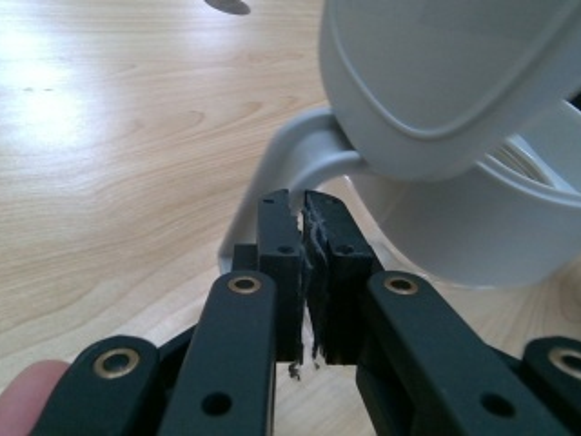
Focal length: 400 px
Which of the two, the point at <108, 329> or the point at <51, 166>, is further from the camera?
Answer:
the point at <51, 166>
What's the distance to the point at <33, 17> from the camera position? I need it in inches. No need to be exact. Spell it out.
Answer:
ten inches
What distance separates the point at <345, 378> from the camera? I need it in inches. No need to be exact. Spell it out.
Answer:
six inches
